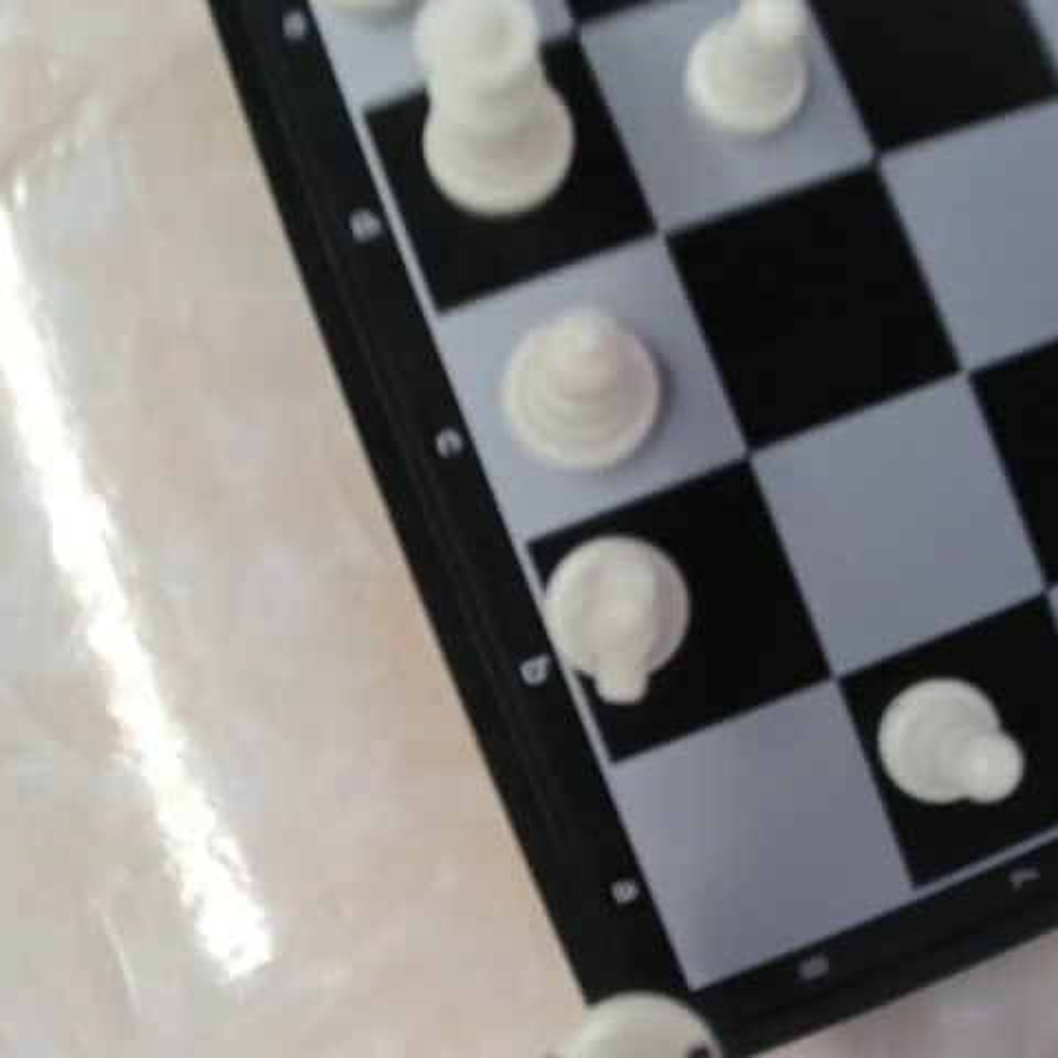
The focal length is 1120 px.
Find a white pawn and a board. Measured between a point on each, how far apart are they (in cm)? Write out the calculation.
White pawn: at (948, 750), depth: about 12.9 cm
Board: at (981, 325), depth: about 14.6 cm
Offset across the image: about 5.5 cm
Depth offset = 14.6 - 12.9 = 1.7 cm
Distance = sqrt(offset across the image^2 + depth offset^2) = sqrt(5.5^2 + 1.7^2) = 5.8 cm
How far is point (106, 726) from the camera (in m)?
0.16
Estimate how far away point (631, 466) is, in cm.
14.5
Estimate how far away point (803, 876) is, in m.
0.14
